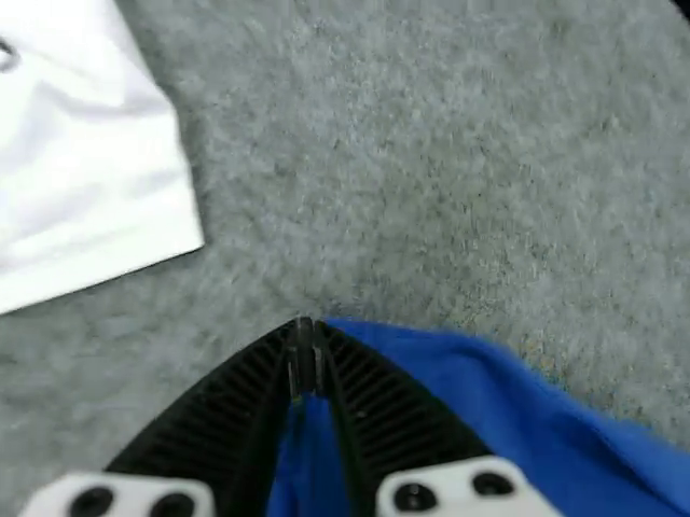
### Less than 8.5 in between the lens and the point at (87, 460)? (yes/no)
yes

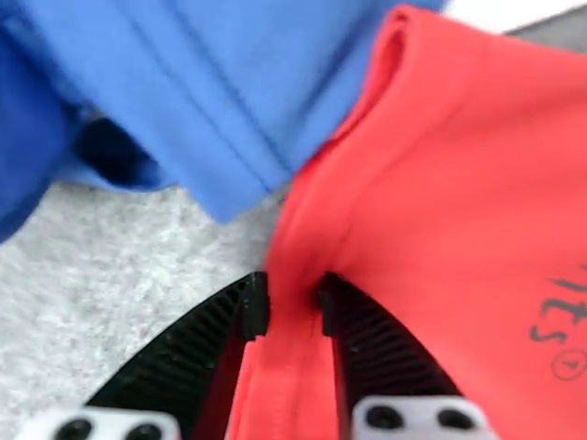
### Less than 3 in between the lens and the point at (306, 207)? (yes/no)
no

